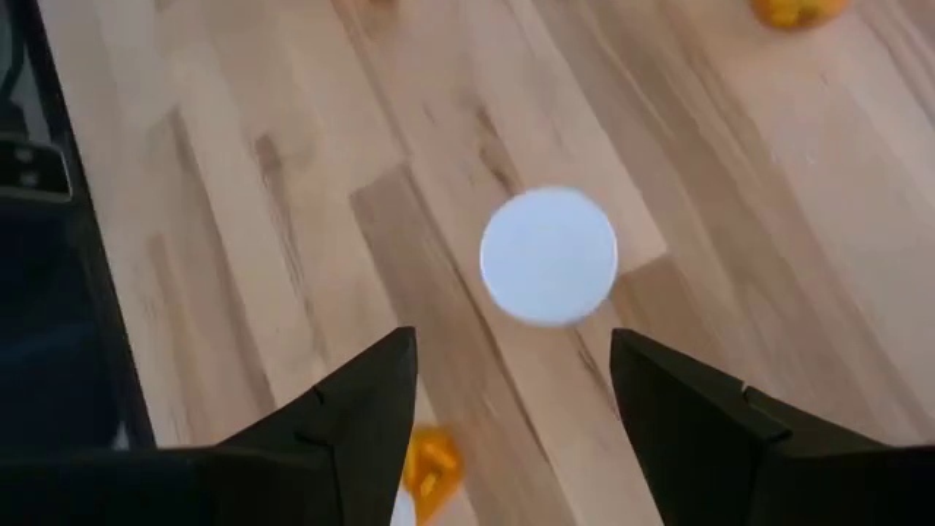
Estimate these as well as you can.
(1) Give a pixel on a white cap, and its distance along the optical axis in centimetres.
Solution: column 551, row 253, 15.2 centimeters
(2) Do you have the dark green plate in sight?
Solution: no
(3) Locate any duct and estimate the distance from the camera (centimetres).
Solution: not found
